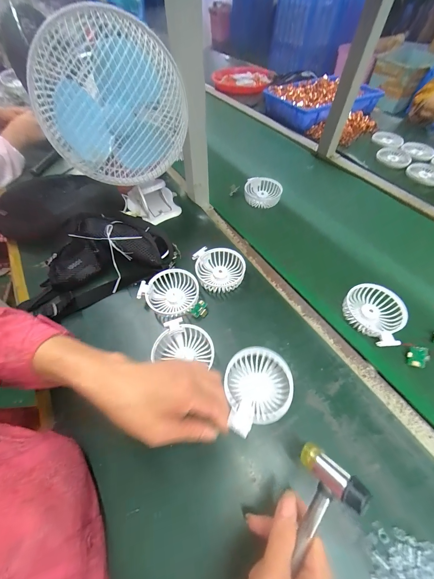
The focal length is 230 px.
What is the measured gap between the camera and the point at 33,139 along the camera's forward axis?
73.2cm

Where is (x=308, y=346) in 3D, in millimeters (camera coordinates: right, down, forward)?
(143, 89, 362)

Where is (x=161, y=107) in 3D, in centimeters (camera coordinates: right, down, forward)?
(-8.0, -26.5, 33.8)

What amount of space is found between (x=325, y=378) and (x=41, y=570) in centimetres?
34.5

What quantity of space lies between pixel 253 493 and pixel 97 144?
0.52 meters

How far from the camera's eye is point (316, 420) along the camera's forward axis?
313mm

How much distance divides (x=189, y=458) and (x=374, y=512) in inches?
8.69

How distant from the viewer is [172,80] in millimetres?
347

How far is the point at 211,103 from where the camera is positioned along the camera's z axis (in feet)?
2.21

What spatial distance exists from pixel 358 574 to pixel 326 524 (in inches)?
1.66

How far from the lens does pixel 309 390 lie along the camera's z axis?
33.3 centimetres

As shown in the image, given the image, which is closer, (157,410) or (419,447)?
(157,410)

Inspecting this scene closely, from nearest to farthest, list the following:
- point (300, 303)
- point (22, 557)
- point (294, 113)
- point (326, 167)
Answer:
point (22, 557), point (300, 303), point (326, 167), point (294, 113)

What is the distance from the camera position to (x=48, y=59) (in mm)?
287

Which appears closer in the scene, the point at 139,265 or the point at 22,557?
the point at 22,557

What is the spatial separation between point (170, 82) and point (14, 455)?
1.656ft

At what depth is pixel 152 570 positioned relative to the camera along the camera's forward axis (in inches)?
10.10

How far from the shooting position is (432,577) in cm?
22.8

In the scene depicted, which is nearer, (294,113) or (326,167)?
(326,167)

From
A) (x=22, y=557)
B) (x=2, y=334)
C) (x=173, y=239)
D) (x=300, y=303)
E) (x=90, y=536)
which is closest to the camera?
(x=22, y=557)

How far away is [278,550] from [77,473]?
0.698 feet

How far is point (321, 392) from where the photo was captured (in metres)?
0.33

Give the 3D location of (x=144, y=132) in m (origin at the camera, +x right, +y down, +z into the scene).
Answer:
(-0.107, -0.232, 0.345)
